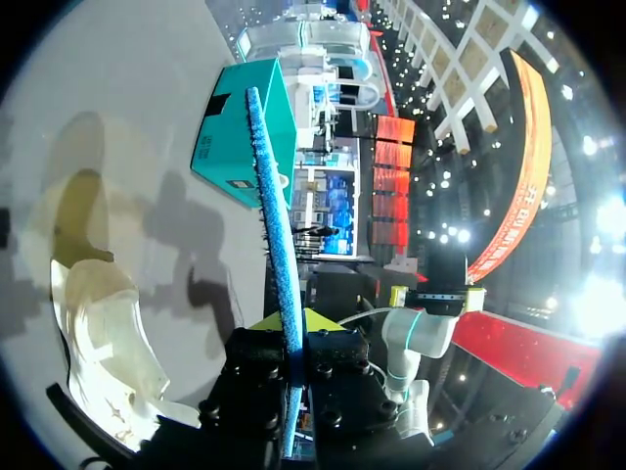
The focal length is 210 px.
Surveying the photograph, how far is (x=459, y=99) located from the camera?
3.431 meters

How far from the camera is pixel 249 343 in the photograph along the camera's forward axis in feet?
0.254

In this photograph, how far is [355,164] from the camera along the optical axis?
616.3cm

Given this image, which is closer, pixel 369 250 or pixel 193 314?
pixel 193 314

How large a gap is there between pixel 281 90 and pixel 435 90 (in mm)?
6698

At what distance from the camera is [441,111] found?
4.552 meters

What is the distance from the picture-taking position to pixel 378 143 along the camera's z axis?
5.967m

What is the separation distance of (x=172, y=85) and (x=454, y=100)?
6.404 m

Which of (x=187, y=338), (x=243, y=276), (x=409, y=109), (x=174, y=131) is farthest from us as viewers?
(x=409, y=109)

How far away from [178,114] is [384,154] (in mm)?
6768

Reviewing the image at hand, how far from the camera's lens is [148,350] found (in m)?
0.141

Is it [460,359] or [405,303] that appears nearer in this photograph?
[405,303]

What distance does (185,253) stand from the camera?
35.4cm

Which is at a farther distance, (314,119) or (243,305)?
(314,119)

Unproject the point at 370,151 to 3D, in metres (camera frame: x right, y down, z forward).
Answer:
(2.035, -2.656, 6.032)

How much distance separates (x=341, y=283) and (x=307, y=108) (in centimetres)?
428.0

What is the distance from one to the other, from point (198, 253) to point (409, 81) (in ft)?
27.380

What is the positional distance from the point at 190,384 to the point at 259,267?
1.861 ft

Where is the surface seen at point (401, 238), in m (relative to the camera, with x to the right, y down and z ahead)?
(2.993, 0.125, 6.055)

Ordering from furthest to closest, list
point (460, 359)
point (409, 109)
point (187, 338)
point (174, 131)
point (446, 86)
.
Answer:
point (409, 109), point (446, 86), point (460, 359), point (187, 338), point (174, 131)

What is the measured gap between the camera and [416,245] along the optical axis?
19.456 feet

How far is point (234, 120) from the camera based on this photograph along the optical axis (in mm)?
341

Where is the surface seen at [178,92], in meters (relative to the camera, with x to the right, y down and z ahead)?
(-0.228, -0.253, 0.251)
